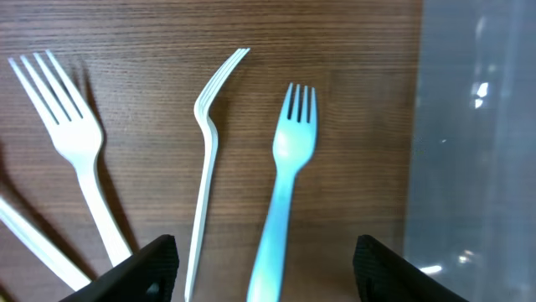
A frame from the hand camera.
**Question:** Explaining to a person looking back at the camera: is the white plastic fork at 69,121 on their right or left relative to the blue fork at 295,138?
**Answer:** Right.

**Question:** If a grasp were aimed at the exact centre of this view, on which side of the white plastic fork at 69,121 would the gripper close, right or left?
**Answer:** Right.

